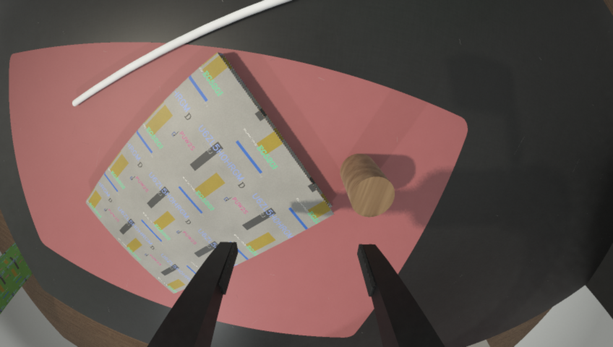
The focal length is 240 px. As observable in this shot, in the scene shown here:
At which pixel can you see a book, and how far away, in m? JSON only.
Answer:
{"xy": [205, 180], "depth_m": 0.161}

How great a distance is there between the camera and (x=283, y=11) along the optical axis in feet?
0.425

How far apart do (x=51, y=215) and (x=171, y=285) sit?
0.215m

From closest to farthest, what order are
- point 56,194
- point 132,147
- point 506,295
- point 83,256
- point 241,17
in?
point 241,17, point 132,147, point 56,194, point 83,256, point 506,295

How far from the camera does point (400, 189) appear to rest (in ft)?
0.599

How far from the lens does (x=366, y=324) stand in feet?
0.862

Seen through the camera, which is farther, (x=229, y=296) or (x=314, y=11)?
(x=229, y=296)

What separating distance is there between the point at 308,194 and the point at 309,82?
7.7 centimetres

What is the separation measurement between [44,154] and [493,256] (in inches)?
22.29

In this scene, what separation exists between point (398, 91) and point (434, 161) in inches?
2.58

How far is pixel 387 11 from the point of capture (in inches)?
5.10

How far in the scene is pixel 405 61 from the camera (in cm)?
14.4

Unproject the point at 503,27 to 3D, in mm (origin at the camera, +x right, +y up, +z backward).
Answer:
(168, 125, -126)

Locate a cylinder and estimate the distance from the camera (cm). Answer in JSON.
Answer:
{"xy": [366, 186], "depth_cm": 13.4}

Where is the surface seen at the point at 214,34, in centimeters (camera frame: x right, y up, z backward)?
(-6.2, 9.3, -13.3)

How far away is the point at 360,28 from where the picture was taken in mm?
135

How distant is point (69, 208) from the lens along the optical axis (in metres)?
0.184

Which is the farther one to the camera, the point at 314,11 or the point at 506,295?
the point at 506,295

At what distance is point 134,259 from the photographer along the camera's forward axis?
0.211m
